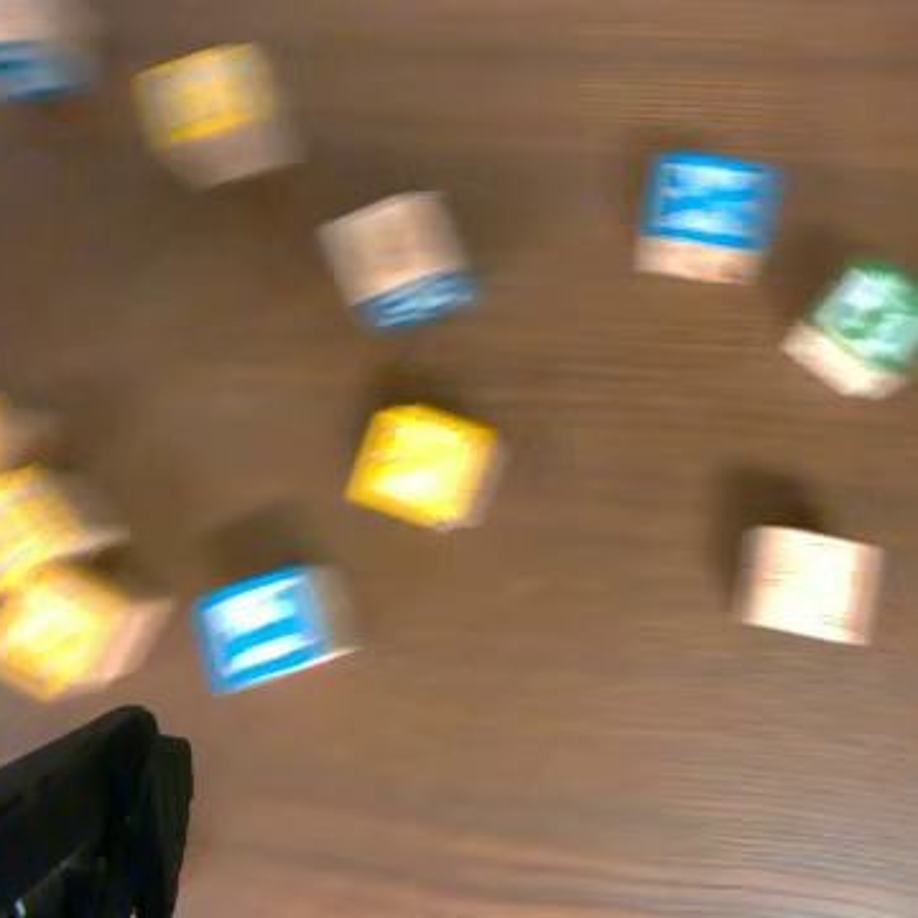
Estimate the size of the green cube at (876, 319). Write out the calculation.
Real size: about 4.4 cm
Edges: (829, 381), (908, 278)
Apparent size = sqrt((908 - 829)^2 + (381 - 278)^2) = 130 px
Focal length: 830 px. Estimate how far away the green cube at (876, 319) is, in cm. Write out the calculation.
Depth = focal length * real size / apparent size = 830 * 4.4 / 130 = 28.1 cm
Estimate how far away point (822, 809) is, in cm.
27.0
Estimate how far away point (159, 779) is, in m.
0.088
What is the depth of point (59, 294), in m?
0.312
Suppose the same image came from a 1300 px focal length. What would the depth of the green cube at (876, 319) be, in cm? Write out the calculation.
Depth = focal length * real size / apparent size = 1300 * 4.4 / 130 = 44.0 cm
